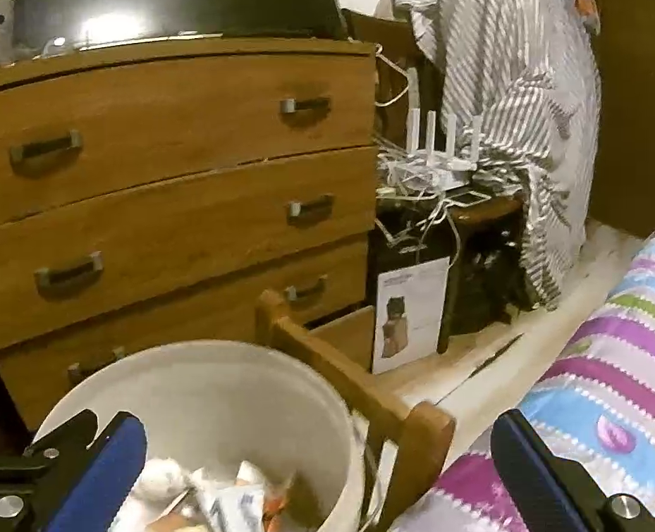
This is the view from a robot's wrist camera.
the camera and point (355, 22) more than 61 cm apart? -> Yes.
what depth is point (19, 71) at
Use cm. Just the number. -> 42
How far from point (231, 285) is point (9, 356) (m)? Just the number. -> 0.41
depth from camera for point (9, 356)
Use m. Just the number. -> 0.53
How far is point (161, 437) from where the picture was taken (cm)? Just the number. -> 38
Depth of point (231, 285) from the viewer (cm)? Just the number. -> 77
